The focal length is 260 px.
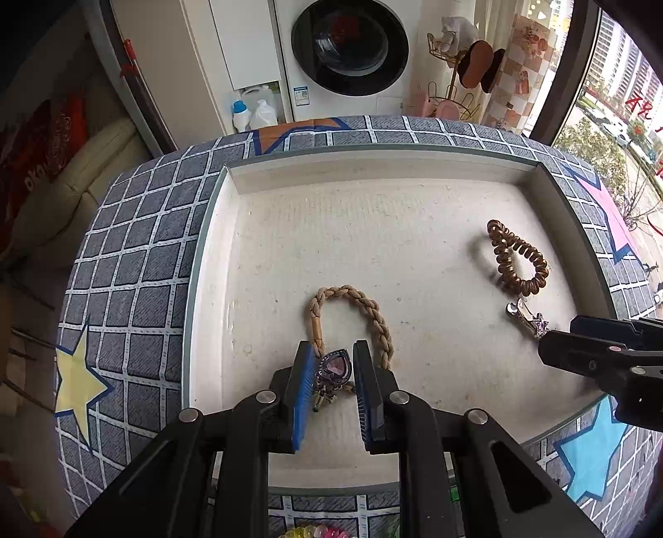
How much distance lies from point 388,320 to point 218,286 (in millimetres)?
110

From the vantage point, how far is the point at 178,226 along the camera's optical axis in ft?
0.64

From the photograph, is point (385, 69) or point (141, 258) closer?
point (141, 258)

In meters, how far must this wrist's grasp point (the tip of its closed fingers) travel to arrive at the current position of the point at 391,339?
0.04

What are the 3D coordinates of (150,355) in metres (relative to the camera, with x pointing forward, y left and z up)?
(0.147, 0.135, -0.053)

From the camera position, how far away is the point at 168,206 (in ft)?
0.69

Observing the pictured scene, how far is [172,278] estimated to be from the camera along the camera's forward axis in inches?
6.80

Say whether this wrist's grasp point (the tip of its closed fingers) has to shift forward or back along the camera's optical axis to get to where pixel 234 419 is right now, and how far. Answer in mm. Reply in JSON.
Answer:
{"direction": "back", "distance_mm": 67}

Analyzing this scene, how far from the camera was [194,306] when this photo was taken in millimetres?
128

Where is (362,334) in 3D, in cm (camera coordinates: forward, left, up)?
(14.4, -1.6, -3.0)

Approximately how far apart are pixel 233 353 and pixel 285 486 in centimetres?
8.4

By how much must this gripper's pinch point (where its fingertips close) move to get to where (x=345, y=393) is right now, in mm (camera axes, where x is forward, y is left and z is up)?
(1, -7, -26)

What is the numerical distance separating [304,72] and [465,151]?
43.99 inches

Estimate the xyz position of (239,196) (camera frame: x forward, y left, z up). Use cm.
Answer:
(19.6, 7.9, 7.3)

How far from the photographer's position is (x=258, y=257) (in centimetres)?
17.2

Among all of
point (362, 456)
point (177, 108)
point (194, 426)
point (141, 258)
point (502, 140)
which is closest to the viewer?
point (194, 426)

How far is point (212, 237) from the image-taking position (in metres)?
0.15

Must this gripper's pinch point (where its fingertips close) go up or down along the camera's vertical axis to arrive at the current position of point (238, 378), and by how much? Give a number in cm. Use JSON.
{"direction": "down", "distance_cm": 2.3}

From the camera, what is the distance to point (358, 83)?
2.753ft

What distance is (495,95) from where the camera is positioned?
0.60m

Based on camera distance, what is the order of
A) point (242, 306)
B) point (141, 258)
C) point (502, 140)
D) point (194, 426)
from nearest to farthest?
point (194, 426) < point (242, 306) < point (141, 258) < point (502, 140)

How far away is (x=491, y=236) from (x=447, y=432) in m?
0.14

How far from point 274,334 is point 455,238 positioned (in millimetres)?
140

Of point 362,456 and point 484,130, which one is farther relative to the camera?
point 484,130

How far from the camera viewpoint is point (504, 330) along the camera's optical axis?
138mm

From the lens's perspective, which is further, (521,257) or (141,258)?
(141,258)
